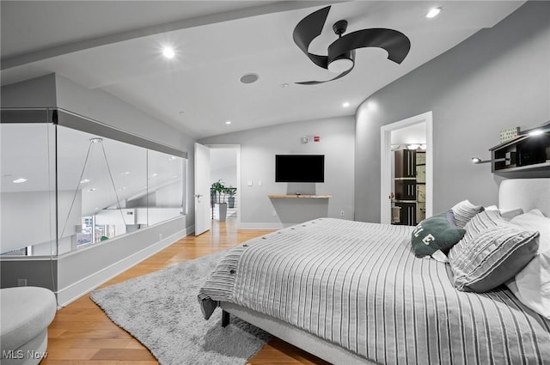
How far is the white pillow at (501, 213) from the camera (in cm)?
169.3
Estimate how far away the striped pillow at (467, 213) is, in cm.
188.0
